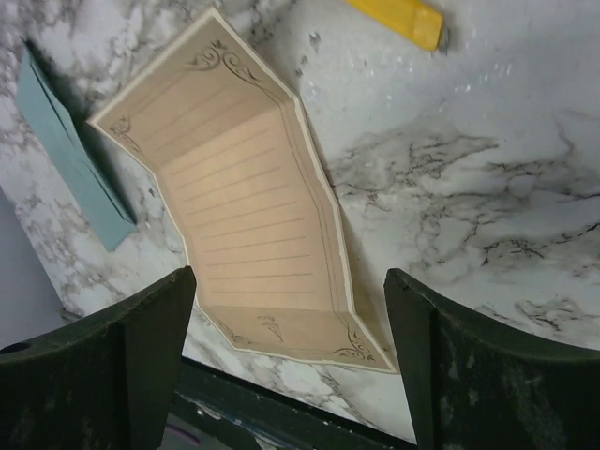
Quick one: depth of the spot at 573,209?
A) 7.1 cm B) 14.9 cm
B) 14.9 cm
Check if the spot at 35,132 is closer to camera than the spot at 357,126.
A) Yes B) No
B) No
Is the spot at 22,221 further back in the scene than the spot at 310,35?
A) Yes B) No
A) Yes
